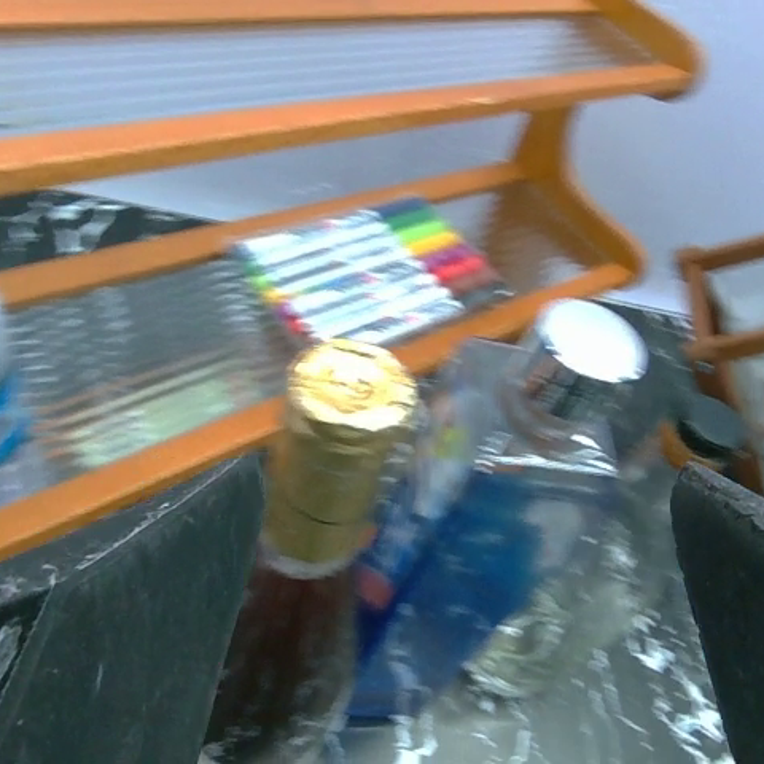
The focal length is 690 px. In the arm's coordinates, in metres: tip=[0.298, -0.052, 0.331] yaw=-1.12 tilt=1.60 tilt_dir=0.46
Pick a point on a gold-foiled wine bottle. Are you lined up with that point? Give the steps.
Gold-foiled wine bottle: pixel (285, 683)
Going straight down, the gripper lands at: (329, 704)
Error right in the picture: about -0.020 m
Error up in the picture: about -0.002 m
Picture right, in the arm's axes = (cos(yaw), sin(yaw)) = (cos(-1.12), sin(-1.12)) = (0.436, -0.900)
Picture up, in the arm's axes = (-sin(yaw), cos(yaw)) = (0.900, 0.436)
Move = error right * picture right + error up * picture up = -0.020 * (0.436, -0.900) + (-0.002) * (0.900, 0.436) = (-0.011, 0.017) m
Goal = tip + move = (0.298, -0.052) + (-0.011, 0.017) = (0.287, -0.035) m
Length of the move = sqrt((-0.011)^2 + 0.017^2) = 0.02025 m
Lined up (within 0.02 m)? 0.02025 >= 0.02, so no
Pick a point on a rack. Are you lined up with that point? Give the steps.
Rack: pixel (605, 51)
Going straight down, the gripper lands at: (329, 704)
Error right in the picture: about 0.099 m
Error up in the picture: about 0.349 m
Picture right, in the arm's axes = (cos(yaw), sin(yaw)) = (cos(-1.12), sin(-1.12)) = (0.436, -0.900)
Picture up, in the arm's axes = (-sin(yaw), cos(yaw)) = (0.900, 0.436)
Move = error right * picture right + error up * picture up = 0.099 * (0.436, -0.900) + 0.349 * (0.900, 0.436) = (0.357, 0.063) m
Goal = tip + move = (0.298, -0.052) + (0.357, 0.063) = (0.655, 0.011) m
Length of the move = sqrt(0.357^2 + 0.063^2) = 0.363 m
Lined up (within 0.02 m)? 0.363 >= 0.02, so no
